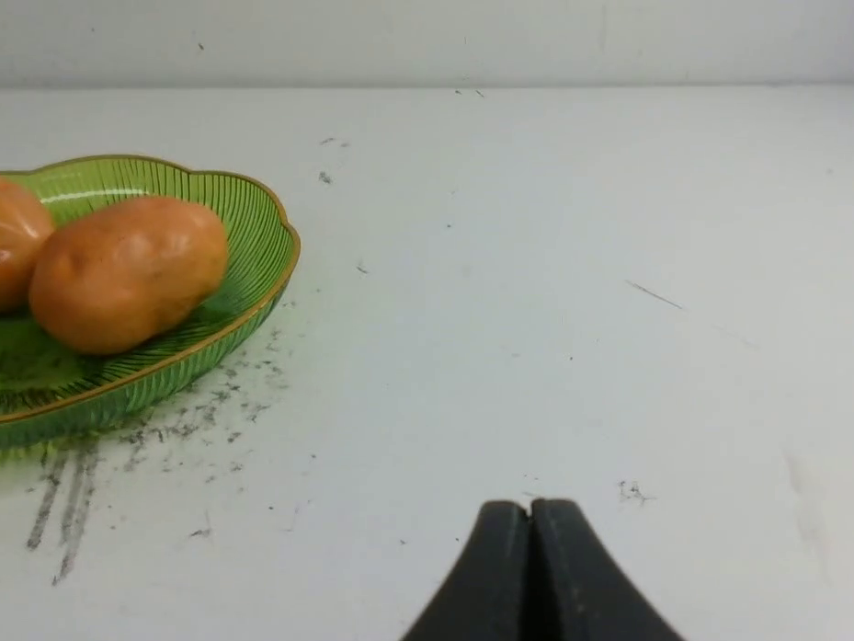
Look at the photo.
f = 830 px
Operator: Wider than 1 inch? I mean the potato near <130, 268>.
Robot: yes
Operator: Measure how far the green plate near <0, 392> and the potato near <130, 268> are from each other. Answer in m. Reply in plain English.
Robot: The straight-line distance between the green plate near <0, 392> and the potato near <130, 268> is 0.08 metres.
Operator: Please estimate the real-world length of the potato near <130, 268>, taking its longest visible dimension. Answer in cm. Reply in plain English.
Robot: The overall length of the potato near <130, 268> works out to 9 centimetres.
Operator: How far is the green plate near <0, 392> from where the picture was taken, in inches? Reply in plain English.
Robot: The z-distance from the camera to the green plate near <0, 392> is 15 inches.
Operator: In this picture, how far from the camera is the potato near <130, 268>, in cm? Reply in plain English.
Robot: The estimated depth of the potato near <130, 268> from the camera is 37 centimetres.
